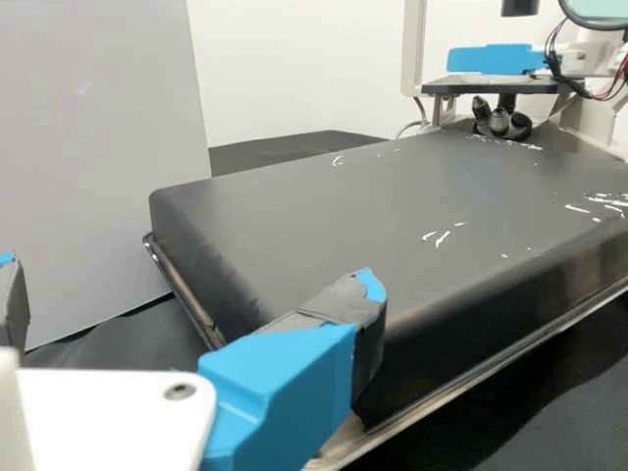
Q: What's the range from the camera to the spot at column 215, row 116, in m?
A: Estimated at 1.185 metres.
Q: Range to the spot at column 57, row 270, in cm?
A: I'd estimate 33.2 centimetres.
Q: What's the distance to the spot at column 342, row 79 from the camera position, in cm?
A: The depth is 128.3 centimetres.
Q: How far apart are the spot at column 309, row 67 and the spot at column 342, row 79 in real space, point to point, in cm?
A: ~10.4 centimetres
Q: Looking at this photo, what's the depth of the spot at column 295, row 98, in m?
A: Maybe 1.298 metres.
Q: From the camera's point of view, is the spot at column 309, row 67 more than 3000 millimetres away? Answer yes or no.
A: No.
